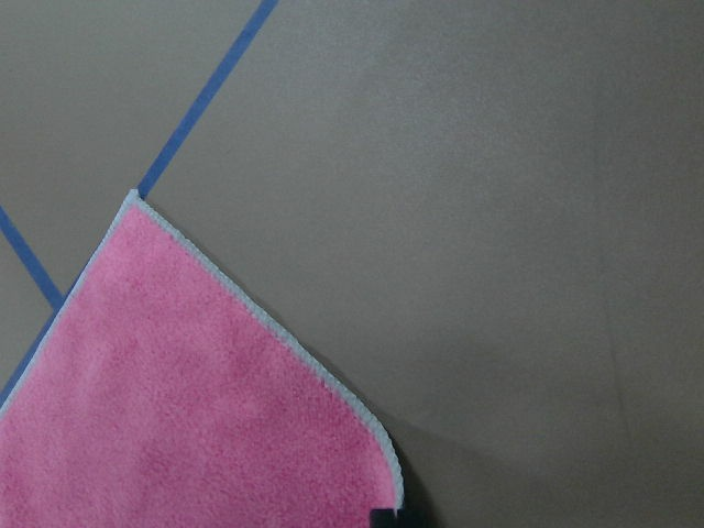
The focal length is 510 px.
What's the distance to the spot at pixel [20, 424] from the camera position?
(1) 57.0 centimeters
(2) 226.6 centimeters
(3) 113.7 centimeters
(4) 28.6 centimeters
4
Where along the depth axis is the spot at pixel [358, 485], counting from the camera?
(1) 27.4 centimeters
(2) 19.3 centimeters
2
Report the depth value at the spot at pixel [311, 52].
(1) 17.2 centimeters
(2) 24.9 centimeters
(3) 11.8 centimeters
2
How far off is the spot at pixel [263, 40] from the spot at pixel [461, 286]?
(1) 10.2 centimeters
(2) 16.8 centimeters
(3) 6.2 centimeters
2
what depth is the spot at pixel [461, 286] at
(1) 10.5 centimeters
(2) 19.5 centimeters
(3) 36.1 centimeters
2
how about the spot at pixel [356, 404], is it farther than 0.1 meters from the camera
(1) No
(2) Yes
2
